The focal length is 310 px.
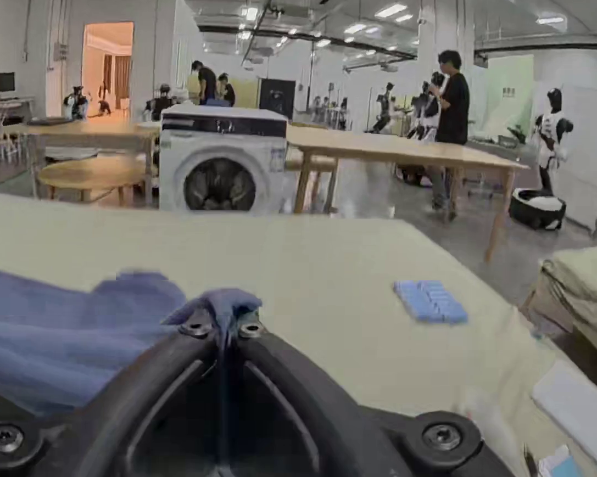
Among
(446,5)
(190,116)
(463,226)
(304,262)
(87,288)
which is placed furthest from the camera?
(446,5)

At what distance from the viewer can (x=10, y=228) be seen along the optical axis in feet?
1.887

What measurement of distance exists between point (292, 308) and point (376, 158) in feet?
3.677

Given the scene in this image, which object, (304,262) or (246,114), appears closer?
(304,262)

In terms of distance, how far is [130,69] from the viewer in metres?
4.738

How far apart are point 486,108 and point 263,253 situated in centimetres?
519.1

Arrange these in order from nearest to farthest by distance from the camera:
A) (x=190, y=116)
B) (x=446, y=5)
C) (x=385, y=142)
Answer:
(x=190, y=116), (x=385, y=142), (x=446, y=5)

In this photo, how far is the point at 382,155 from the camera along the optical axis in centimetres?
149.1

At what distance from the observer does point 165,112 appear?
1.200m

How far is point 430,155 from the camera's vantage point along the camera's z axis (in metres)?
1.585

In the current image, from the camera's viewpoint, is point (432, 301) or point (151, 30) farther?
point (151, 30)

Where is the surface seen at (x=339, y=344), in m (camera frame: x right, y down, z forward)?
(0.072, 0.175, 0.505)

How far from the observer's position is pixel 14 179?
2.189 meters

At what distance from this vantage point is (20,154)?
294.2cm

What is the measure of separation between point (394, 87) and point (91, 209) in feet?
21.927

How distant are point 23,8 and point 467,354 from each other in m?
7.114

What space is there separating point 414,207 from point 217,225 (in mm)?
2816

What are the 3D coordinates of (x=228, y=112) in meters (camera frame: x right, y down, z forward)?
(-0.314, -0.588, 1.346)

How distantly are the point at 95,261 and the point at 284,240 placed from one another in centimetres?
47.4

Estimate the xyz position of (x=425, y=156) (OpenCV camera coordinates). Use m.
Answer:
(0.689, -0.395, 1.556)

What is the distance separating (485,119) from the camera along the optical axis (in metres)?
4.324

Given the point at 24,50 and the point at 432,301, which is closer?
the point at 432,301

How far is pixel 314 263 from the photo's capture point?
745 mm
